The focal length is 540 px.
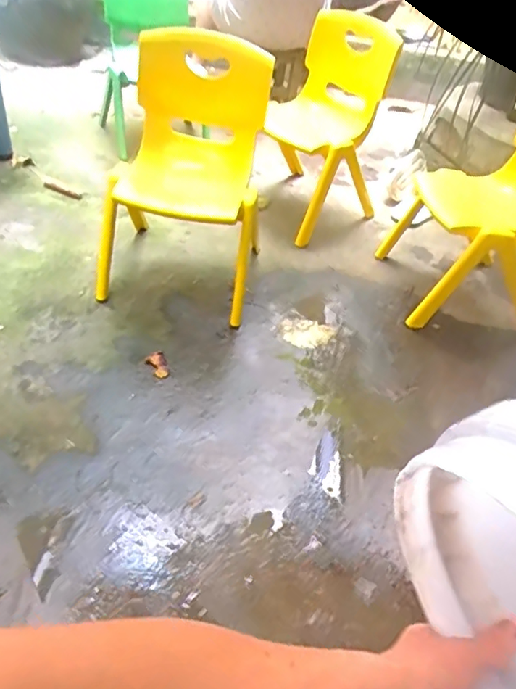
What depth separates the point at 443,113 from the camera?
1.67 meters

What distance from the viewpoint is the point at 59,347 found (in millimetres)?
1155

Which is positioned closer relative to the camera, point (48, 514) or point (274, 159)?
point (48, 514)

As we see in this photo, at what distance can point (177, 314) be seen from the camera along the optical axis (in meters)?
1.21

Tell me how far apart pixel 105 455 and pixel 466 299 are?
0.98 meters

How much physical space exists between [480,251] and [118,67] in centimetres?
115.2

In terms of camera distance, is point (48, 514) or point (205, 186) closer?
point (48, 514)

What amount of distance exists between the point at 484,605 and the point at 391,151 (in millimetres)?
1915

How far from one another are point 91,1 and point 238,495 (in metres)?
1.82

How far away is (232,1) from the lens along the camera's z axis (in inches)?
64.19

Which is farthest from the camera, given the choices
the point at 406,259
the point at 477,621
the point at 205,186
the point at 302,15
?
the point at 302,15

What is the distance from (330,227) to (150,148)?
544 mm

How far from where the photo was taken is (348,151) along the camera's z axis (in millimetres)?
1395

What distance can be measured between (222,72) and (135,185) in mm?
325

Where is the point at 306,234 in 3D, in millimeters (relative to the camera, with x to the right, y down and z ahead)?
(129, -294, 1451)

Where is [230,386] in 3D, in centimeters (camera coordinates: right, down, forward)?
(-5.6, 8.5, 109.0)

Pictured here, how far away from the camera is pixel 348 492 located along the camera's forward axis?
0.94 m

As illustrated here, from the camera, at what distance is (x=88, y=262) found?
4.348 feet

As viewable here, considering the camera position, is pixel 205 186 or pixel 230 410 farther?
pixel 205 186

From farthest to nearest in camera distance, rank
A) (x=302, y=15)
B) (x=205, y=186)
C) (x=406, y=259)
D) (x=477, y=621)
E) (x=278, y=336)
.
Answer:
1. (x=302, y=15)
2. (x=406, y=259)
3. (x=205, y=186)
4. (x=278, y=336)
5. (x=477, y=621)

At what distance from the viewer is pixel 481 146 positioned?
1.55 metres

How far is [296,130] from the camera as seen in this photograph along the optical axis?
1.55 m

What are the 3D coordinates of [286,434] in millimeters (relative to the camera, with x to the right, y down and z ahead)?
(53, 164, 993)
